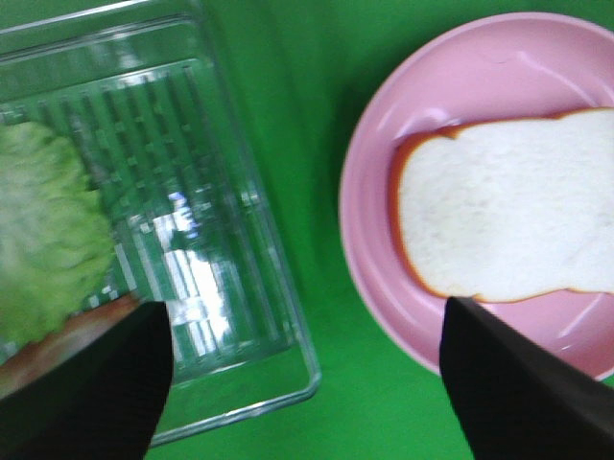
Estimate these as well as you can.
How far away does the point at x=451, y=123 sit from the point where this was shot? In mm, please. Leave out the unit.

272

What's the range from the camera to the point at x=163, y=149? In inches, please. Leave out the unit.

10.2

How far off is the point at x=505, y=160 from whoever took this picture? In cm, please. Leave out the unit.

25.6

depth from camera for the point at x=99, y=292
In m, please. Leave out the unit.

0.260

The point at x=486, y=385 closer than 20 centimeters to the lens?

yep

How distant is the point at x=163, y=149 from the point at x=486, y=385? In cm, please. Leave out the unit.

20.9

